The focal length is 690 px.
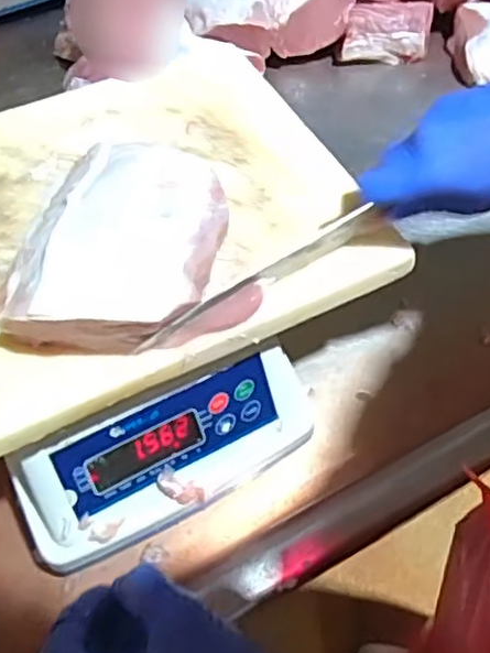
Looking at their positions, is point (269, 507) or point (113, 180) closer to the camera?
point (113, 180)

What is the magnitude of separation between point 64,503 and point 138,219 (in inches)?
8.24

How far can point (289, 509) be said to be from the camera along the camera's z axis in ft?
1.930

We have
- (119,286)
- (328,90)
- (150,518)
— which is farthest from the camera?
(328,90)

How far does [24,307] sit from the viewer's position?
412 mm

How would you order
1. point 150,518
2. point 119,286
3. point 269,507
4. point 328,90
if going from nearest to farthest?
point 119,286
point 150,518
point 269,507
point 328,90

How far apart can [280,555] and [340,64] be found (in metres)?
0.639

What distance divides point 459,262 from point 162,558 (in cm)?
39.5

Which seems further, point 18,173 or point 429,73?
point 429,73

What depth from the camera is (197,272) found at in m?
0.436

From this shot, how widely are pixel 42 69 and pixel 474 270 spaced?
2.117ft

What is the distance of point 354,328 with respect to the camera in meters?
0.684

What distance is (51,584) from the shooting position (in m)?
0.554

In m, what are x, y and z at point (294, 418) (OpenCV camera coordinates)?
(0.043, 0.079, 0.624)

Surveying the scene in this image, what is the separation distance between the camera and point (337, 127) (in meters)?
0.852

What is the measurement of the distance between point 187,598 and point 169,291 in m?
0.166

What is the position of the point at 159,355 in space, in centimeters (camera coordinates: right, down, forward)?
(-5.5, 1.7, 45.3)

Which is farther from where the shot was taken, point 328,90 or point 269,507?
point 328,90

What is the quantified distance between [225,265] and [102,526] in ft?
0.683

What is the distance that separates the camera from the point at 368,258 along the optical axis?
1.617 ft

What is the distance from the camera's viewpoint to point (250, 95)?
60.1 cm

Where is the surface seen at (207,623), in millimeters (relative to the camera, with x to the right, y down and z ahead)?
(-19, 148, 376)

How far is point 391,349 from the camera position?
656 millimetres
